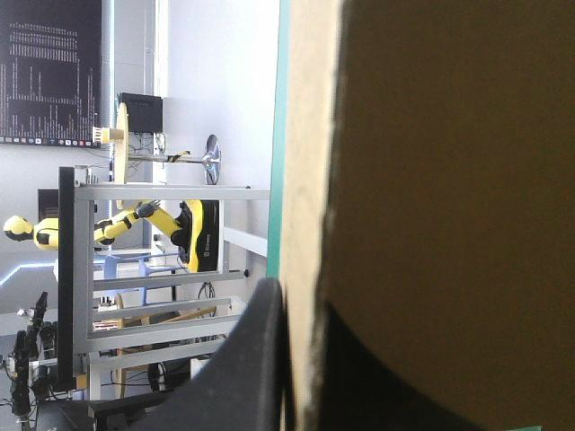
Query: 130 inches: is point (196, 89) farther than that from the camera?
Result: yes
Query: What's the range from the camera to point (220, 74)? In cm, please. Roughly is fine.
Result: 395
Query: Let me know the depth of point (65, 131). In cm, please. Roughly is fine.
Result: 568
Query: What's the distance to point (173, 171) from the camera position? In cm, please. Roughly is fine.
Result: 538
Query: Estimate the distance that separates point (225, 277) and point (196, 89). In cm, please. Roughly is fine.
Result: 216
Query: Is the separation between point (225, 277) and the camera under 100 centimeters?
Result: no
